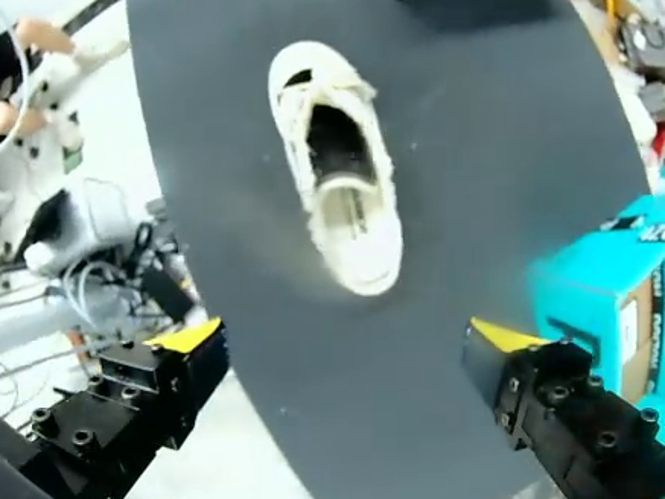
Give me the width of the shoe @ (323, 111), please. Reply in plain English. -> Edge to edge, the shoe @ (323, 111) spans 8.3 cm.
